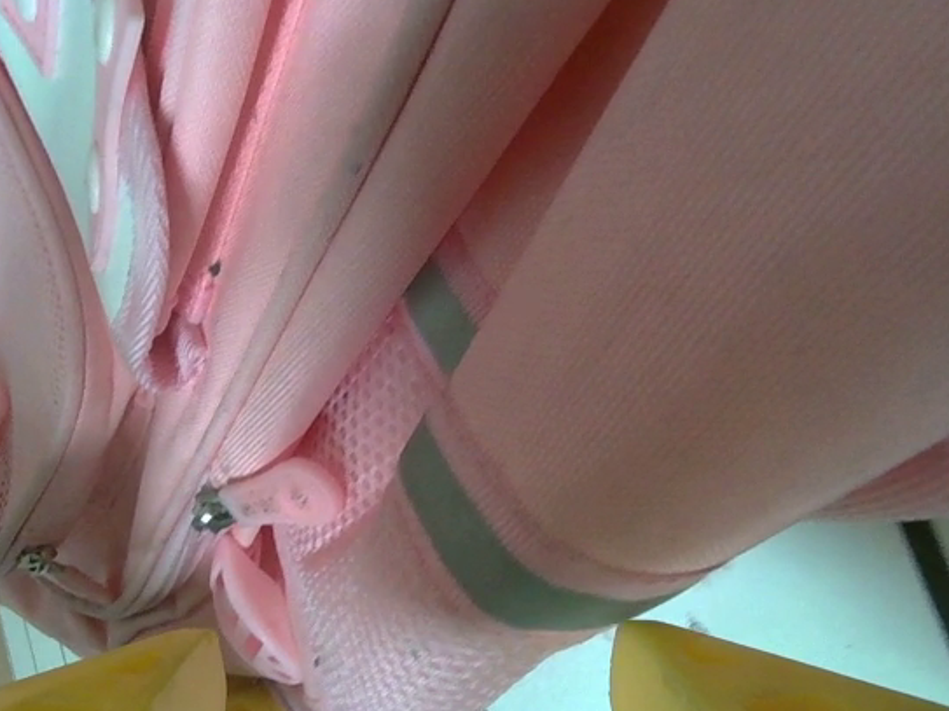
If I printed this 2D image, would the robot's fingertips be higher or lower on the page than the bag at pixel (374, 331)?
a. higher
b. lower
b

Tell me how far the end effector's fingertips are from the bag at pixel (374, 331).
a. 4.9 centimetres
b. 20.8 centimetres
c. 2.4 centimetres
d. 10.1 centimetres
a

